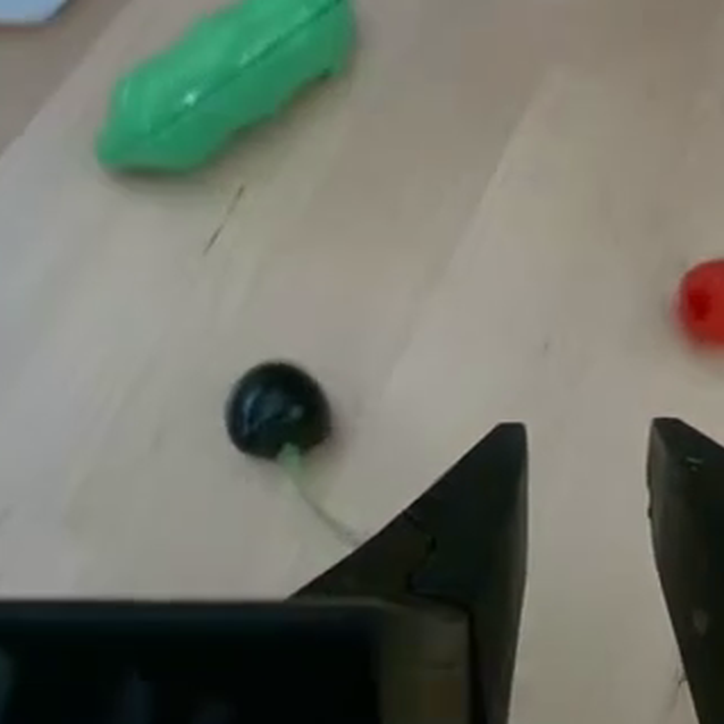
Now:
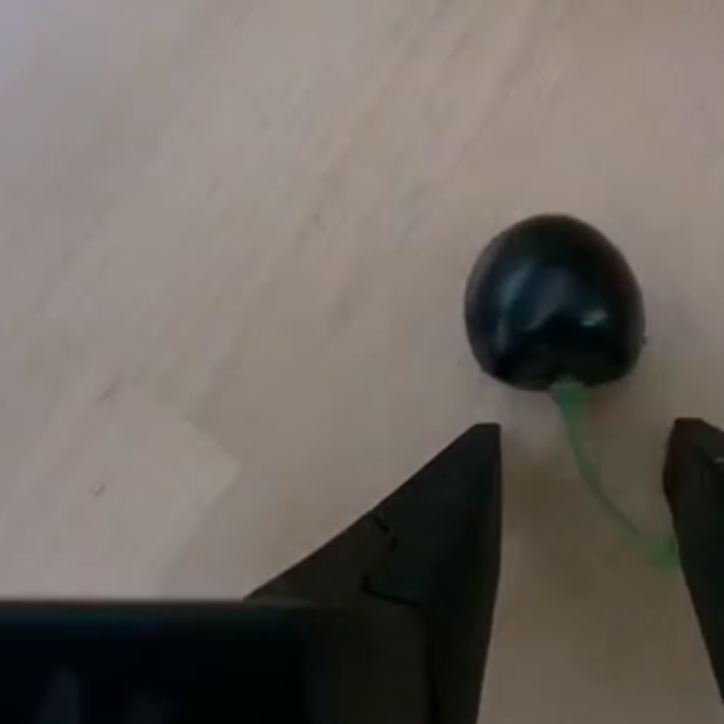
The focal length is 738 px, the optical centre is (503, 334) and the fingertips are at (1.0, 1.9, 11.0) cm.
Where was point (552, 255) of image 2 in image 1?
[271, 380]
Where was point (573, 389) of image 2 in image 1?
[292, 451]
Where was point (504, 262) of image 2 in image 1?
[245, 388]
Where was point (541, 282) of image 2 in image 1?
[265, 396]
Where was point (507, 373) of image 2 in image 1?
[247, 451]
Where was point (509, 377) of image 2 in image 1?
[249, 454]
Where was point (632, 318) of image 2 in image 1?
[320, 410]
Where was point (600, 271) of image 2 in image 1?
[297, 386]
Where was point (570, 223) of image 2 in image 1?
[283, 364]
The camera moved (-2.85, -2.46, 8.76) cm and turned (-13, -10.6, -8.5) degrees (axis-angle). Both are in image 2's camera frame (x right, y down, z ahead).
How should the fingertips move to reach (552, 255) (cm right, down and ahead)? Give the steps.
In image 1: (271, 380)
Lens distortion: small
Without the rotation = (271, 380) rotated by (13, 10.6, 8.5) degrees = (420, 189)
Parallax in x = 420 - 552 = -132 px
Pixels from centre = 420 - 503 = -83 px
Depth = (focal length * move right - pixels from centre * move ahead) / parallax = (738 * (-2.85) - (-83) * 8.76) / (-132) = (-2103.3 - (-727.08)) / (-132) = -1376.22 / (-132) = 10.4 cm
Right of the camera = (x - centre x) * depth / focal length = (552 - 503) * 10.4 / 738 = 0.7 cm
Down from the camera = (y - centre y) * depth / focal length = (255 - 334) * 10.4 / 738 = -1.1 cm
Offset = (right, down, depth) - fingertips = (0.7, -1.1, 10.4) - (1.0, 1.9, 11.0) = (-0.3, -3.0, -0.6) cm
Between the fingers? no
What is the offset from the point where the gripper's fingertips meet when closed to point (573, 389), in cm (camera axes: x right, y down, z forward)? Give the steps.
In image 1: (292, 451)
Lens distortion: small
Without the rotation = (292, 451) rotated by (13, 10.6, 8.5) degrees = (433, 260)
Parallax in x = 433 - 573 = -140 px
Pixels from centre = 433 - 503 = -70 px
Depth = (focal length * move right - pixels from centre * move ahead) / parallax = (738 * (-2.85) - (-70) * 8.76) / (-140) = (-2103.3 - (-613.2)) / (-140) = -1490.1 / (-140) = 10.6 cm
Right of the camera = (x - centre x) * depth / focal length = (573 - 503) * 10.6 / 738 = 1.0 cm
Down from the camera = (y - centre y) * depth / focal length = (389 - 334) * 10.6 / 738 = 0.8 cm
Offset = (right, down, depth) - fingertips = (1.0, 0.8, 10.6) - (1.0, 1.9, 11.0) = (0.0, -1.1, -0.4) cm
Between the fingers? maybe
